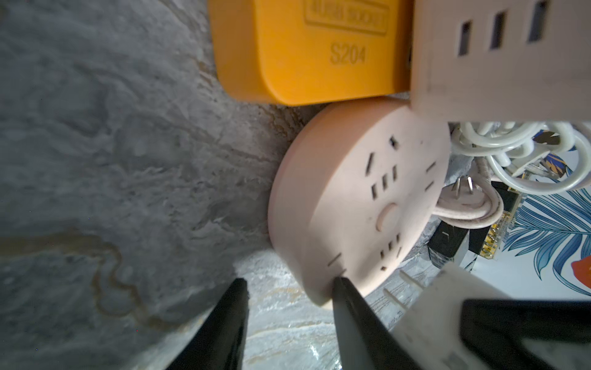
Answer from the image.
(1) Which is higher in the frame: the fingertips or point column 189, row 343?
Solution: the fingertips
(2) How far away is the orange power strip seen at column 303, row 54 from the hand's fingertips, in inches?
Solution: approx. 3.5 inches
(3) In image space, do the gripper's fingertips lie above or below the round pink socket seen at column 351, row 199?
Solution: below
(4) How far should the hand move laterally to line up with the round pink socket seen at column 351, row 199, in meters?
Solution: right: 0.022 meters
